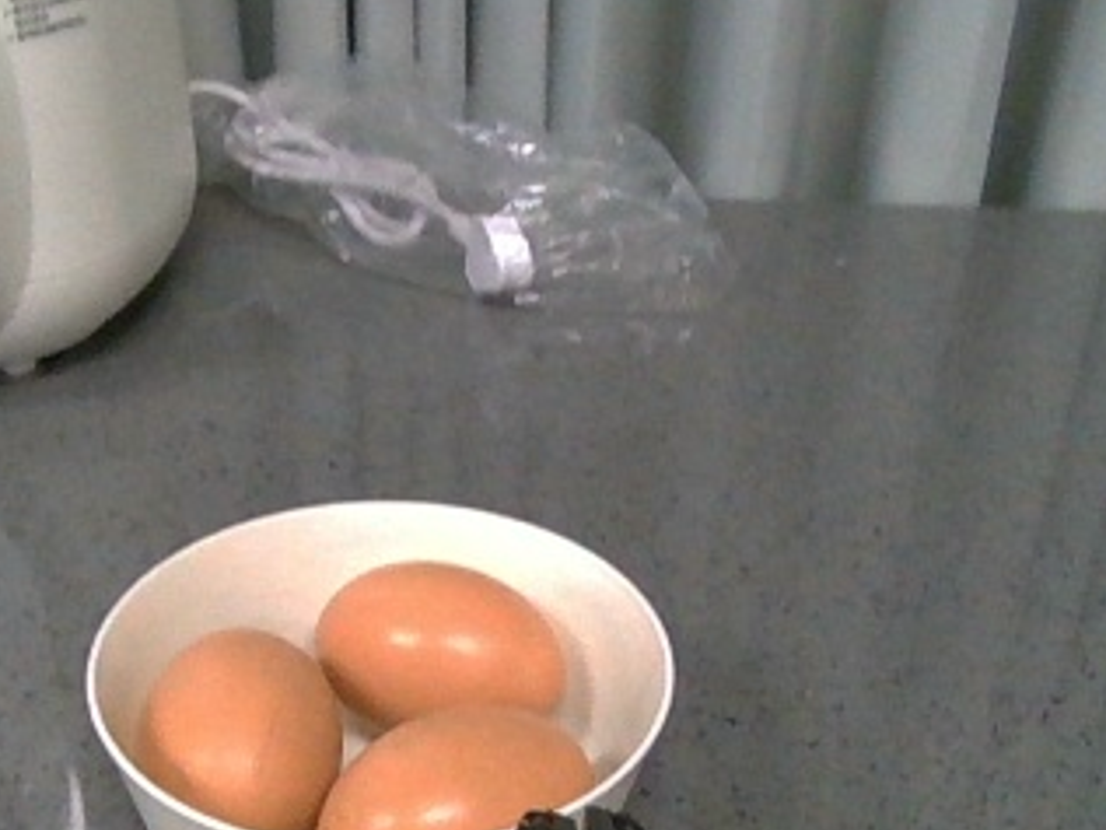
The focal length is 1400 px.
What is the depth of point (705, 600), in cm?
38.5
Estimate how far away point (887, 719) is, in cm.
34.2
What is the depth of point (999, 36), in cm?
64.8
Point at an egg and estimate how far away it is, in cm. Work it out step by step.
Pixel: (453, 775)
Opposite edges: (322, 808), (577, 744)
Apparent span = √((577 − 322)² + (808 − 744)²) = 263 px
Actual span ≈ 5.1 cm
Depth = focal length × actual span / apparent span = 1400 × 5.1 / 263 = 27.1 cm
